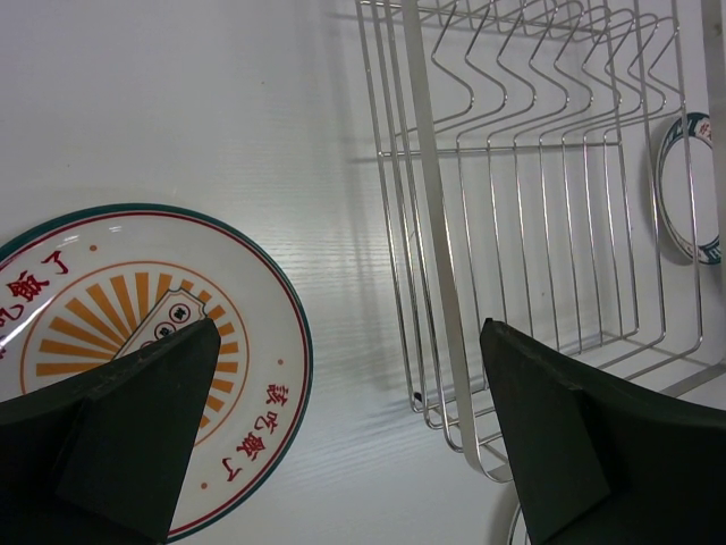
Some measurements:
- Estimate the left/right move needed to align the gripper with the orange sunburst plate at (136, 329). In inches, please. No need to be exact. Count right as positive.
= -5
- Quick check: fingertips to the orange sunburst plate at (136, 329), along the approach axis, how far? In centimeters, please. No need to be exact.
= 6
